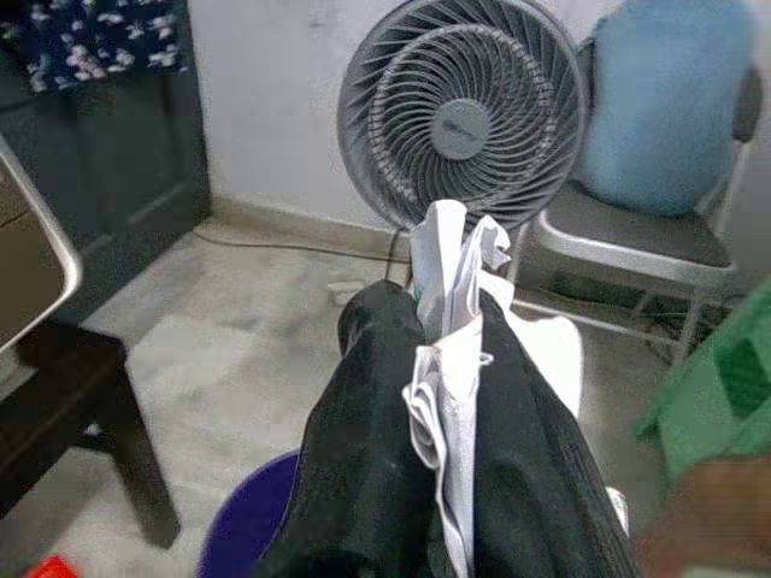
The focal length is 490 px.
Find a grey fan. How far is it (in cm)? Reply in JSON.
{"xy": [464, 95], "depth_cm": 49.1}
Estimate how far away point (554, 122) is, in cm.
49.2
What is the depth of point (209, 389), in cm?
101.4
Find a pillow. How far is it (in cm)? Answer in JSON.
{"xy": [672, 57], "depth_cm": 95.1}
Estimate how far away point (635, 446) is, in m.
1.010
